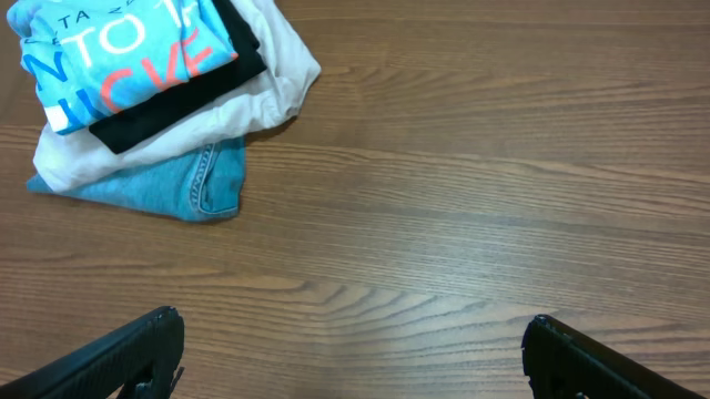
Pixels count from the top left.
1. in my own camera frame should I move up or down so I'm pointing straight at the blue T-shirt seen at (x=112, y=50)
1) up
2) down
1
